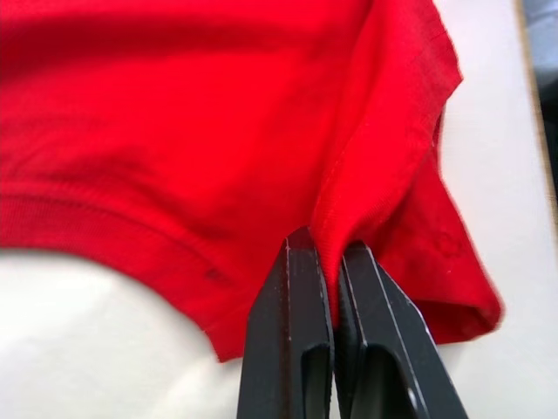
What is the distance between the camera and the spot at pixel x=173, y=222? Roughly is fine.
11cm
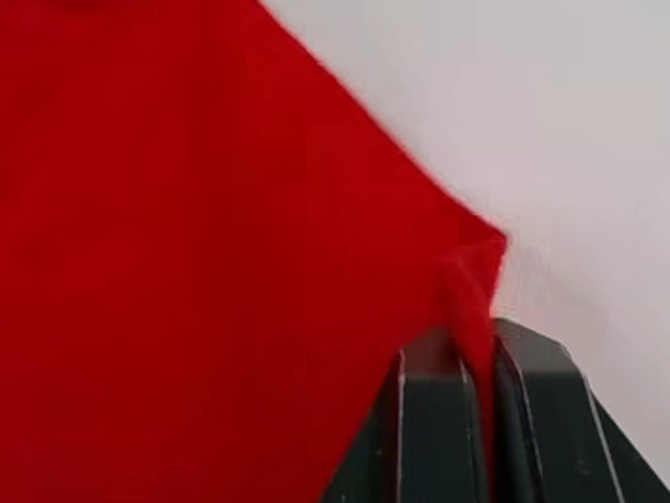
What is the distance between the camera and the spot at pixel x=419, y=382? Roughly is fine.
7cm
